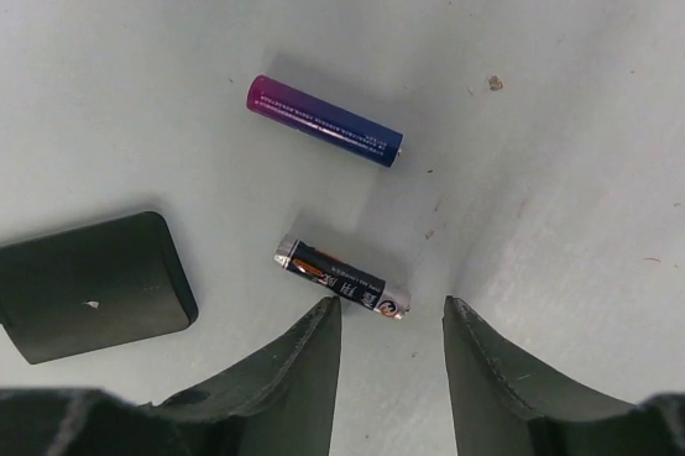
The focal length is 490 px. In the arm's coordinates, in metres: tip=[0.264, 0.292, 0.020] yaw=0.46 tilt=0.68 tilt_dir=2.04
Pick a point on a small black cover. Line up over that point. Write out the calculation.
Small black cover: pixel (92, 286)
Spot straight below the gripper: (391, 308)
Gap right in the picture ≈ -0.089 m
Gap up in the picture ≈ 0.010 m
Picture right, in the arm's axes = (cos(yaw), sin(yaw)) = (cos(0.46), sin(0.46)) = (0.896, 0.444)
Picture up, in the arm's axes = (-sin(yaw), cos(yaw)) = (-0.444, 0.896)
Move = gap right × picture right + gap up × picture up = -0.089 × (0.896, 0.444) + 0.010 × (-0.444, 0.896) = (-0.084, -0.031) m
Target = tip + move = (0.264, 0.292) + (-0.084, -0.031) = (0.180, 0.261) m
Distance to move = √((-0.084)² + (-0.031)²) = 0.090 m
Lined up before the move (within 0.02 m)? 0.090 ≥ 0.02, so no
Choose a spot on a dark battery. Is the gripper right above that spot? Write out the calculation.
Dark battery: pixel (340, 278)
Spot straight below the gripper: (391, 308)
Gap right in the picture ≈ -0.015 m
Gap up in the picture ≈ 0.011 m
Picture right, in the arm's axes = (cos(yaw), sin(yaw)) = (cos(0.46), sin(0.46)) = (0.896, 0.444)
Picture up, in the arm's axes = (-sin(yaw), cos(yaw)) = (-0.444, 0.896)
Move = gap right × picture right + gap up × picture up = -0.015 × (0.896, 0.444) + 0.011 × (-0.444, 0.896) = (-0.018, 0.003) m
Target = tip + move = (0.264, 0.292) + (-0.018, 0.003) = (0.246, 0.295) m
Distance to move = √((-0.018)² + 0.003²) = 0.018 m
Lined up (within 0.02 m)? 0.018 < 0.02, so yes
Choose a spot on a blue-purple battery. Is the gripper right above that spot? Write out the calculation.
Blue-purple battery: pixel (323, 120)
Spot straight below the gripper: (391, 308)
Gap right in the picture ≈ -0.017 m
Gap up in the picture ≈ 0.055 m
Picture right, in the arm's axes = (cos(yaw), sin(yaw)) = (cos(0.46), sin(0.46)) = (0.896, 0.444)
Picture up, in the arm's axes = (-sin(yaw), cos(yaw)) = (-0.444, 0.896)
Move = gap right × picture right + gap up × picture up = -0.017 × (0.896, 0.444) + 0.055 × (-0.444, 0.896) = (-0.040, 0.042) m
Target = tip + move = (0.264, 0.292) + (-0.040, 0.042) = (0.224, 0.334) m
Distance to move = √((-0.040)² + 0.042²) = 0.058 m
Lined up (within 0.02 m)? 0.058 ≥ 0.02, so no
